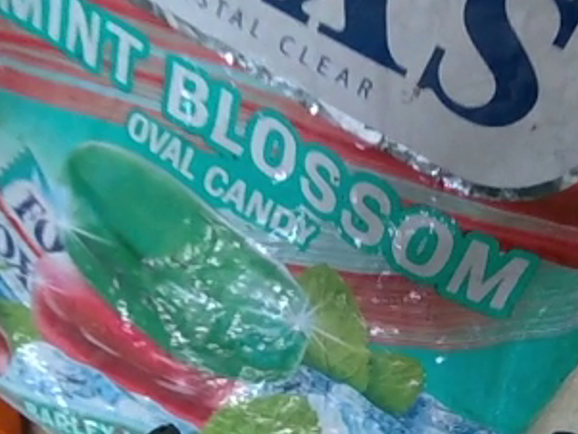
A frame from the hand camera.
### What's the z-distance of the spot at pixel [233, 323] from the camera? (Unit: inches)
5.0

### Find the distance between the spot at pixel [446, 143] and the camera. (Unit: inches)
3.8

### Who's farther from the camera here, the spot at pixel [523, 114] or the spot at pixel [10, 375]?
spot at pixel [10, 375]

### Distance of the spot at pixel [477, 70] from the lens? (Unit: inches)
3.6

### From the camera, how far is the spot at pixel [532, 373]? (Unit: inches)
4.3

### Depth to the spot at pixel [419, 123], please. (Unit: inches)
3.8

